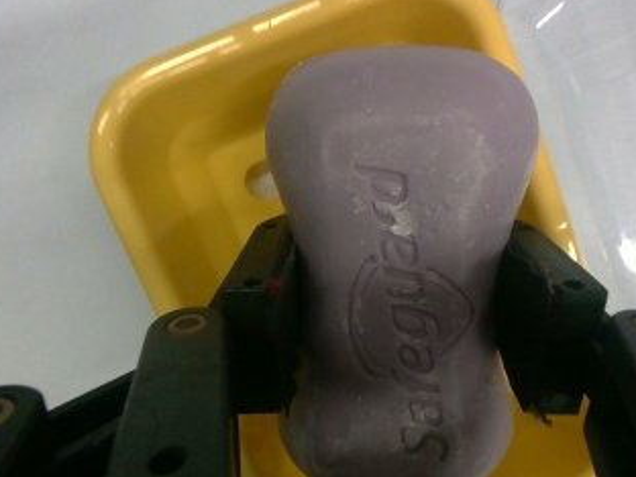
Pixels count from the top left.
Q: How far into the scene is the yellow soap dish at (174, 176), counting from the camera in cm? Number only.
A: 12.7
Q: Is the camera closer to point (520, 170) than to point (111, 290)? Reply YES or NO.
A: YES
Q: What's the z-distance of point (219, 316) from the camera in cm? Number only.
A: 7.2
Q: Distance of point (510, 90) relative to the yellow soap dish at (174, 176) in cm? Number only.
A: 9.3
Q: So how far is point (402, 339) from point (219, 316) in cm? Number only.
A: 2.9
Q: How far from the camera would you say point (402, 339) is in cm? Number only.
A: 6.8
Q: Which of point (115, 196) and point (510, 90) is at the greater distance from the camera?
A: point (115, 196)
Q: Estimate how far point (115, 196) lies from point (111, 290) in the physical scene. Measure in cm. Number only.
A: 4.7
